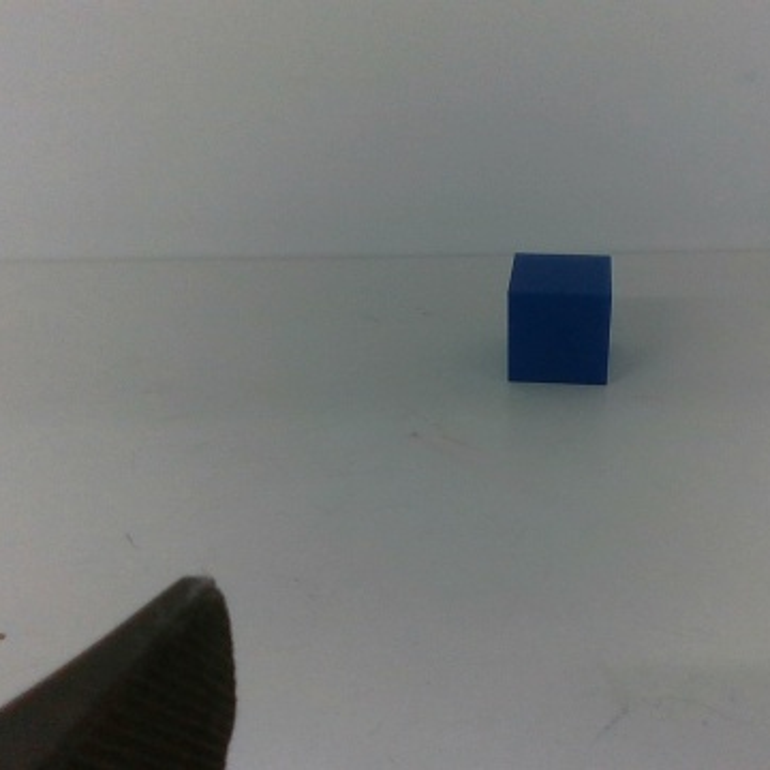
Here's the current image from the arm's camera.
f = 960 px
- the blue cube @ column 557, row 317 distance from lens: 468 millimeters.
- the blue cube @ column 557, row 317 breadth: 50 millimeters.
